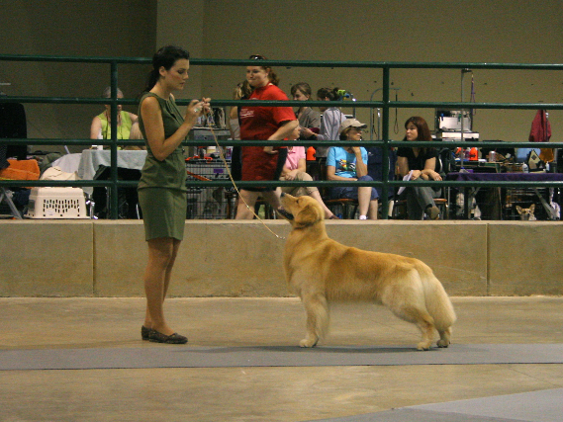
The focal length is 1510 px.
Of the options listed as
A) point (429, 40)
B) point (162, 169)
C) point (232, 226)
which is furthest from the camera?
point (429, 40)

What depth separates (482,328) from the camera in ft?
37.1

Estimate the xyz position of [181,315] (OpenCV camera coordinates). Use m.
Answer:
(-0.80, 0.84, 12.09)

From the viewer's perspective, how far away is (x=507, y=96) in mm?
36989

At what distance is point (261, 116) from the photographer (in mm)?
14212

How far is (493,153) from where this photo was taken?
24437mm

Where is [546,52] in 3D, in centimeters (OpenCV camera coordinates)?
(653, -390, 3720)

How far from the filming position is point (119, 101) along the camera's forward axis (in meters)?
13.7

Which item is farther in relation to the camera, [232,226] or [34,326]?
[232,226]

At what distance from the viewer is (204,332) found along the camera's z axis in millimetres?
10865

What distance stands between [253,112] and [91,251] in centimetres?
208

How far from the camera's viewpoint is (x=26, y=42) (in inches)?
1317

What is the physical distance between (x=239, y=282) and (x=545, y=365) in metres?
5.16

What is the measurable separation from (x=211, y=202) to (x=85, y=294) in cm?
473

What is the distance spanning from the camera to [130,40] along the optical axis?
34375mm

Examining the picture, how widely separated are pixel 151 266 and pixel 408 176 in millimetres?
7715

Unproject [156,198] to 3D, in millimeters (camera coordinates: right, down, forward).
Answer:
(-812, -84, 9825)

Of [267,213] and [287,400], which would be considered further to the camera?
[267,213]

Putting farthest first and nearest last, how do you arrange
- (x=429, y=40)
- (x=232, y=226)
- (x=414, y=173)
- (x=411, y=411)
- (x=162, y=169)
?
(x=429, y=40), (x=414, y=173), (x=232, y=226), (x=162, y=169), (x=411, y=411)

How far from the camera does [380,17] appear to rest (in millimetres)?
36206

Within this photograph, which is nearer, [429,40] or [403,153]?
[403,153]

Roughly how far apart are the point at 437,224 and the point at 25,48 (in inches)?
835

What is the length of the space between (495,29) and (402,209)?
1817cm
